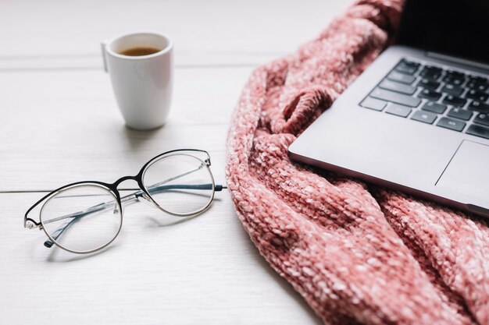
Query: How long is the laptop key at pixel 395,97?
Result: 0.039 meters.
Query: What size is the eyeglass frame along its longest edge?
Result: 0.132 meters.
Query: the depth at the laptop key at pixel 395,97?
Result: 0.622 meters.
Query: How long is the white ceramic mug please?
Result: 0.075 meters.
